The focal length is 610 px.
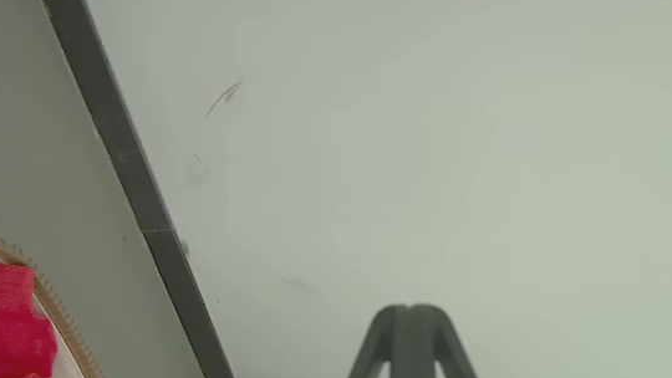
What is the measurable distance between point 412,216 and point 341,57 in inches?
8.07

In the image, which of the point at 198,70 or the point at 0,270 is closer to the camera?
the point at 0,270

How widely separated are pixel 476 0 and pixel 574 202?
9.88 inches

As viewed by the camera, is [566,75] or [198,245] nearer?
[566,75]

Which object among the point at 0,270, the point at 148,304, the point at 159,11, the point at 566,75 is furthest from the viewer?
the point at 148,304

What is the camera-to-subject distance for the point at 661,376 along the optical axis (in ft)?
2.436

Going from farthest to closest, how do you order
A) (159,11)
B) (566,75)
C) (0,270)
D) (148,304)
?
(148,304) > (159,11) > (566,75) > (0,270)

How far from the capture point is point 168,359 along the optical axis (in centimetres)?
86.2

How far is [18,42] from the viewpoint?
687 mm

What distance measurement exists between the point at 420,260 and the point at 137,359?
0.382 m

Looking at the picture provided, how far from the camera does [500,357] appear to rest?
79.5 centimetres

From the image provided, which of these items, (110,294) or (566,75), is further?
(110,294)

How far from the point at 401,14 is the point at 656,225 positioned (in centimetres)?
37.4

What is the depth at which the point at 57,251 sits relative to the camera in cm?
69.7

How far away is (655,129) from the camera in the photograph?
0.618 m

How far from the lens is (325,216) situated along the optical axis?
0.770 m

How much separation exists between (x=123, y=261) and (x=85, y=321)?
101mm

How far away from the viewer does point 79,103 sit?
2.506 ft

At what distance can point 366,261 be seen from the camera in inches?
30.91

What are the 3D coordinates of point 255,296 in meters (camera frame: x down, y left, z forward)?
(0.150, 0.110, 0.854)

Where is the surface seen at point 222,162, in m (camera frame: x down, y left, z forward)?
(-0.031, 0.137, 0.773)

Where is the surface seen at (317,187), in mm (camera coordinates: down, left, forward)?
(-1, 21, 755)

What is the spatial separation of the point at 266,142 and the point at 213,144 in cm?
6.8
